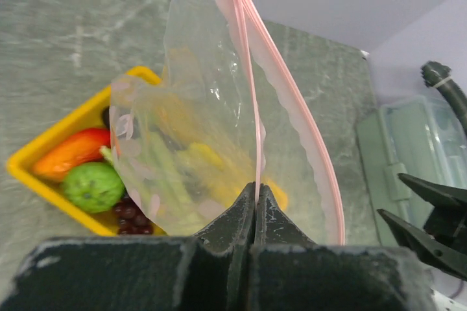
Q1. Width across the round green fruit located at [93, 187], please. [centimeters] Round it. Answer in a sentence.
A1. A gripper closing on the round green fruit located at [93, 187] needs an opening of about 7 cm.

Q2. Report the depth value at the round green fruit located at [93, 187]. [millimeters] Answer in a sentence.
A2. The camera is separated from the round green fruit located at [93, 187] by 371 mm.

